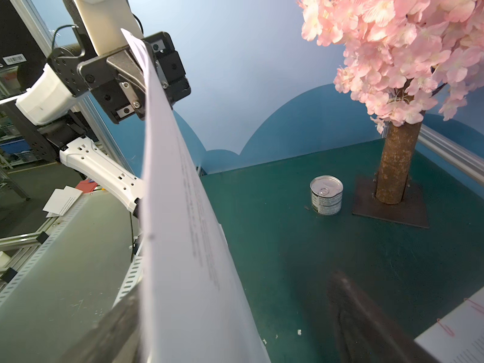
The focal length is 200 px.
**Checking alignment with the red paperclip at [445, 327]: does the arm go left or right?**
Confirmed: right.

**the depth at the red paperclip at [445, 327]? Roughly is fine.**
It's about 318 mm away.

